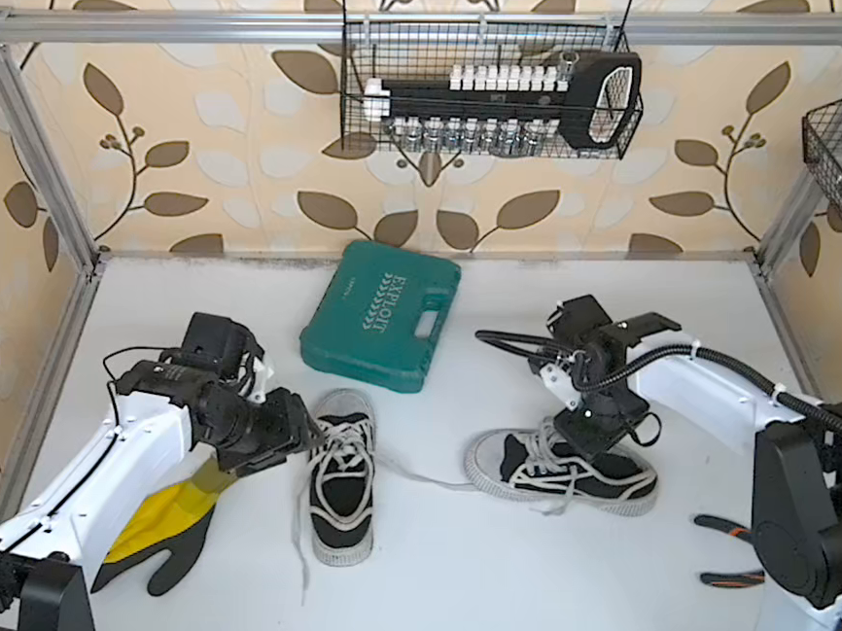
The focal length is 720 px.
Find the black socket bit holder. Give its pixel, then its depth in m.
(588, 101), 0.856 m
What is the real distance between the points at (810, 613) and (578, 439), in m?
0.34
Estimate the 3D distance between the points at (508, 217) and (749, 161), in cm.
37.8
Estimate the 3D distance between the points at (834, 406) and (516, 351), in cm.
39.8
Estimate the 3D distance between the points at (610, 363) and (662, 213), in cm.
58.9
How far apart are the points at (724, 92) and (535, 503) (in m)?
0.65
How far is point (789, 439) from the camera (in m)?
0.52
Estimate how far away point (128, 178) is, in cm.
114.4
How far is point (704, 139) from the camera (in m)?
1.09
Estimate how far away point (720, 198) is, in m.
1.17
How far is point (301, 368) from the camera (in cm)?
107.7
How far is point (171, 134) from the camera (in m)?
1.08
